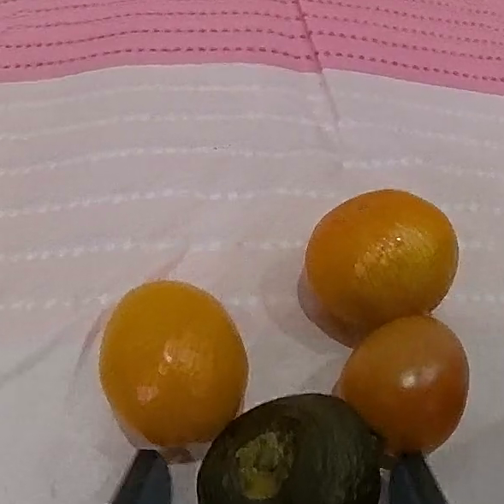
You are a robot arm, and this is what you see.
How far does the larger orange lie from the point of view of this shot? About 4.8in
How far does the reddish-orange fruit seen at (404,381) lie from the point of view of this shot? About 4.4in
How far does the dark round fruit seen at (288,483) lie from the point of view of this shot? About 3.9in
Would you mind estimating how wide the larger orange is? About 1.7in
Please compute the straight-line distance between the dark round fruit seen at (288,483) and the reddish-orange fruit seen at (404,381). About 1.3in
